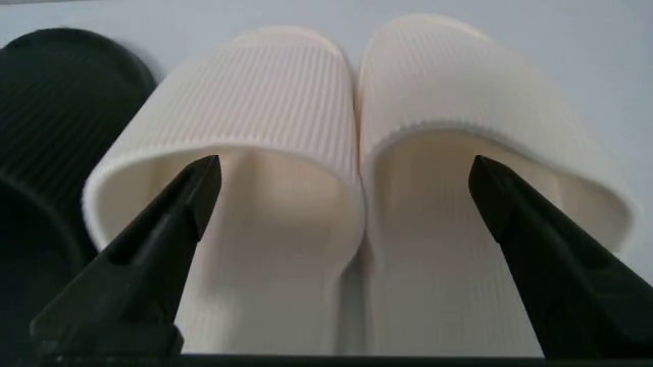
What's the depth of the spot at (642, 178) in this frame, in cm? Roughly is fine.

16 cm.

